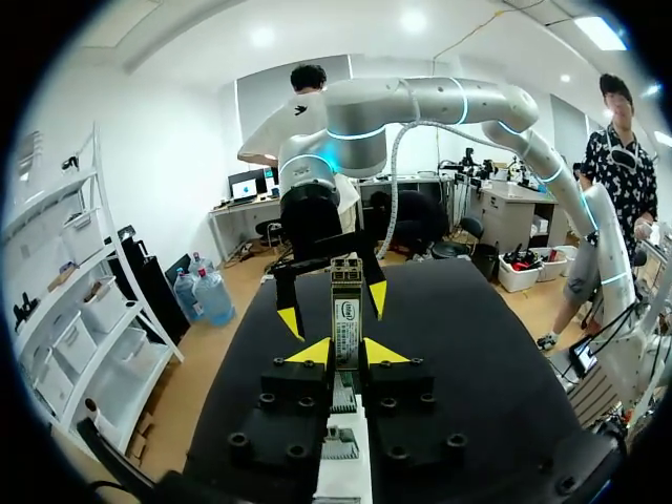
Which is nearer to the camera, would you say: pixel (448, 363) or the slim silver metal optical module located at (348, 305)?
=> The slim silver metal optical module located at (348, 305)
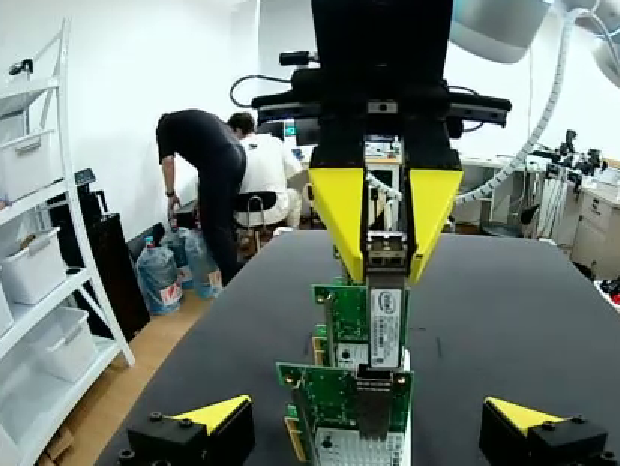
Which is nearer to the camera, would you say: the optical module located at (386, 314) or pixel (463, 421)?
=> The optical module located at (386, 314)
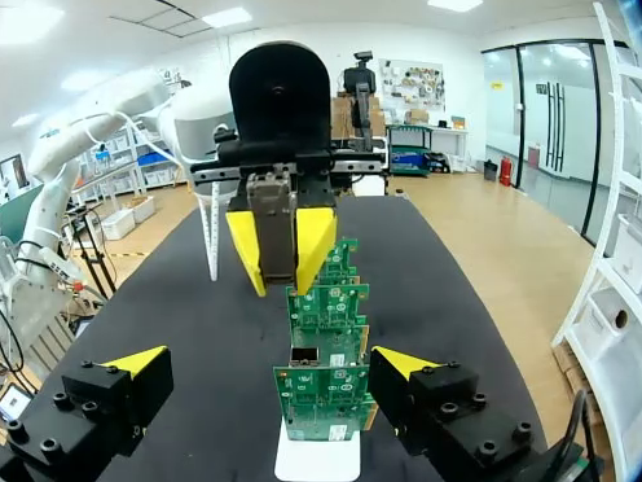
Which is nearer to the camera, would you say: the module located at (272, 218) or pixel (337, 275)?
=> The module located at (272, 218)
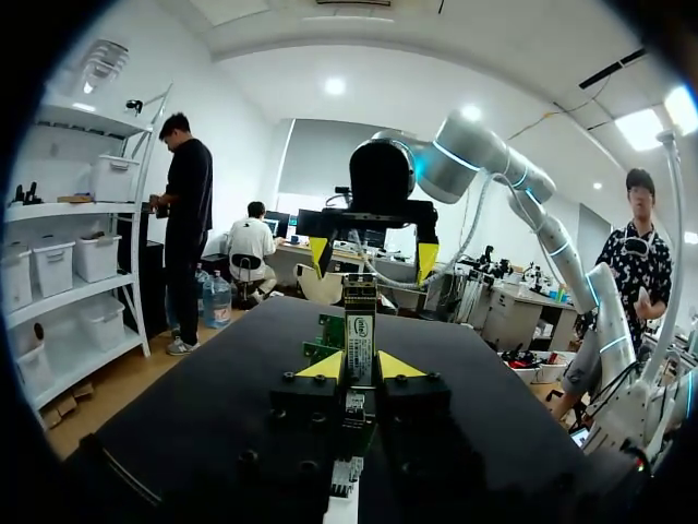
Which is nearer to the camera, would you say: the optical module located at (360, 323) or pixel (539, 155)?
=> The optical module located at (360, 323)
